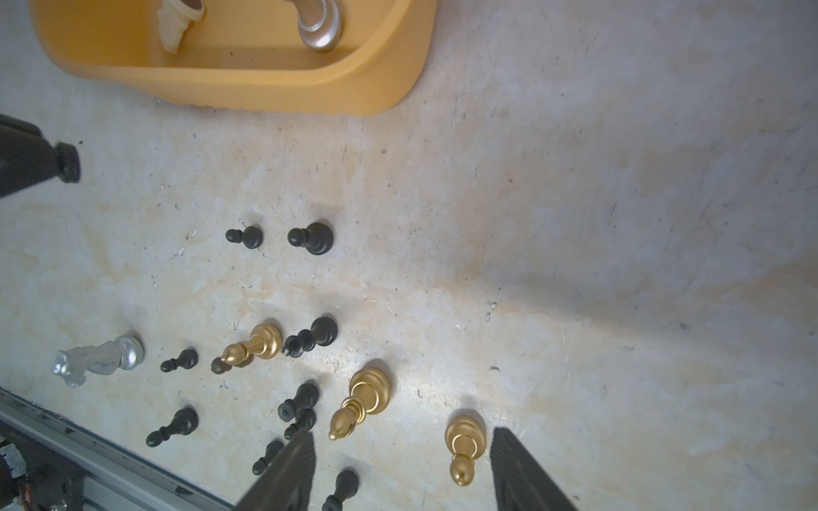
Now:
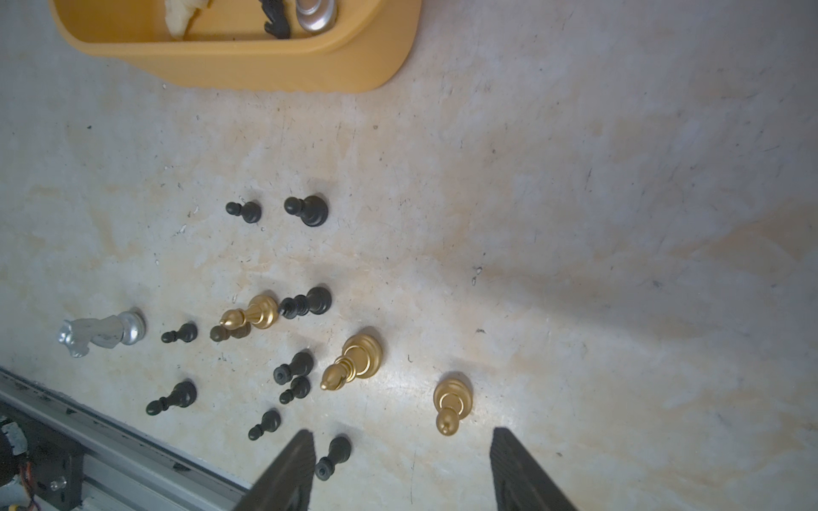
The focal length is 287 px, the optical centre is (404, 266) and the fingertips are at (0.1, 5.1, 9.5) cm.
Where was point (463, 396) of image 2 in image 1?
[476, 436]
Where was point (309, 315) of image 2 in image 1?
[314, 349]
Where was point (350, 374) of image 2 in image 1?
[359, 417]
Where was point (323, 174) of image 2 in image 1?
[327, 199]
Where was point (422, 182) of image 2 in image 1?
[434, 211]
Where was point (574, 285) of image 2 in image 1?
[594, 324]
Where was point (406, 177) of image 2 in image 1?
[416, 205]
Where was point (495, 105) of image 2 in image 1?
[513, 131]
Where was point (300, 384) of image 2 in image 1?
[305, 417]
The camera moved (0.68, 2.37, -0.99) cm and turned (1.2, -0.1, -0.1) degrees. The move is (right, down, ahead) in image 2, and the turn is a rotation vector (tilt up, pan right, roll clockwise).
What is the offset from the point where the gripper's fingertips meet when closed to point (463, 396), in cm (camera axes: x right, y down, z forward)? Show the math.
Match in image 1: (476, 436)
Lens distortion: small
Corrected for the turn = (476, 436) rotated by (-1.2, 0.1, 0.1) degrees = (477, 444)
Disparity in y = 444 - 396 = 48 px
Pixels from centre = 444 - 266 = 178 px
Depth = (focal length * move down - pixels from centre * move ahead) / disparity = (287 * 2.37 - 178 * (-0.99)) / 48 = (680.19 - (-176.22)) / 48 = 856.41 / 48 = 17.8 cm
Right of the camera: about 3.7 cm
Down from the camera: about 7.5 cm
Offset = (right, down, depth) - fingertips = (3.7, 7.5, 17.8) - (0.1, 5.1, 9.5) = (3.6, 2.4, 8.3) cm
Between the fingers? no
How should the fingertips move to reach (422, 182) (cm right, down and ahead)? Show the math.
Match in image 1: (434, 211)
Lens distortion: small
Corrected for the turn = (434, 211) rotated by (-1.2, 0.1, 0.1) degrees = (434, 217)
Disparity in y = 217 - 182 = 35 px
Pixels from centre = 217 - 266 = -49 px
Depth = (focal length * move down - pixels from centre * move ahead) / disparity = (287 * 2.37 - (-49) * (-0.99)) / 35 = (680.19 - 48.51) / 35 = 631.68 / 35 = 18.0 cm
Right of the camera: about 1.2 cm
Down from the camera: about -5.0 cm
Offset = (right, down, depth) - fingertips = (1.2, -5.0, 18.0) - (0.1, 5.1, 9.5) = (1.1, -10.1, 8.5) cm
Between the fingers? no
